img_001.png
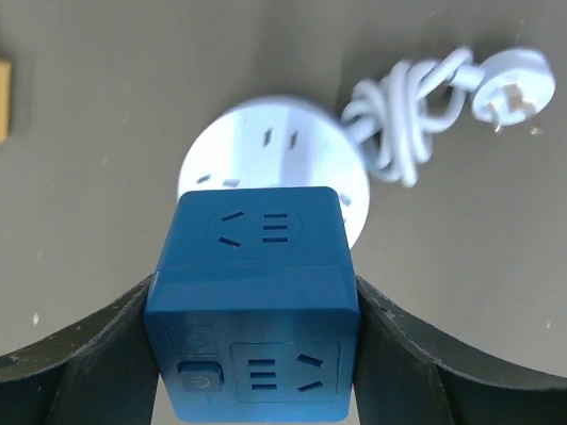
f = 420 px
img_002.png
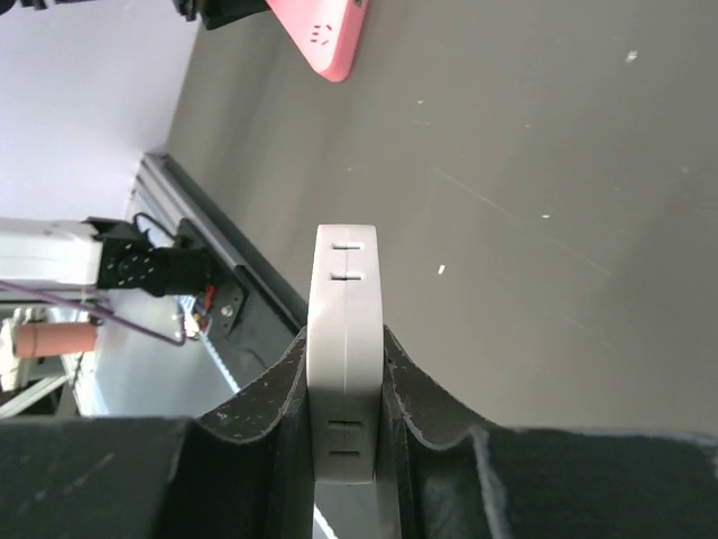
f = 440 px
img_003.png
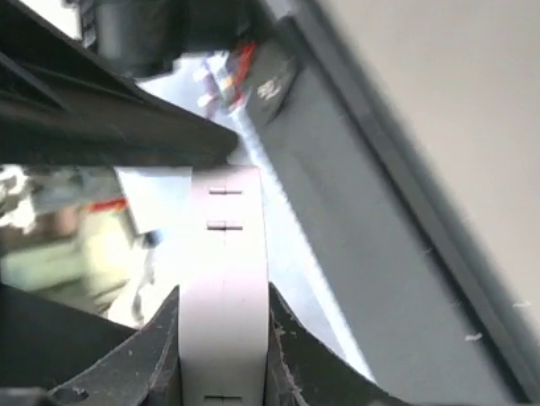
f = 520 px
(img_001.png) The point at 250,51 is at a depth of 8.8 inches.
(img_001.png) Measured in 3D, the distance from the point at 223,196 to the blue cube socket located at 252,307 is 1.9 inches.
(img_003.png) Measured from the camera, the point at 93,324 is 6.5 inches away.
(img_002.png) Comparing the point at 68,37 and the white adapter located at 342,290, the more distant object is the point at 68,37.
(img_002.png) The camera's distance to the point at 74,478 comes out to 1.2 inches.
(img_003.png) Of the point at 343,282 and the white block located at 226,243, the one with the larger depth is the point at 343,282.
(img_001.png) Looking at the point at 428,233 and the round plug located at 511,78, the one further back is the point at 428,233.
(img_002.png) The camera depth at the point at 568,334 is 11.3 inches.
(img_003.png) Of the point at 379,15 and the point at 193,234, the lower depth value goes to the point at 193,234.
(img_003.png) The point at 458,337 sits 12.5 inches from the camera.
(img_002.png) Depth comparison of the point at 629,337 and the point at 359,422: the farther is the point at 629,337.
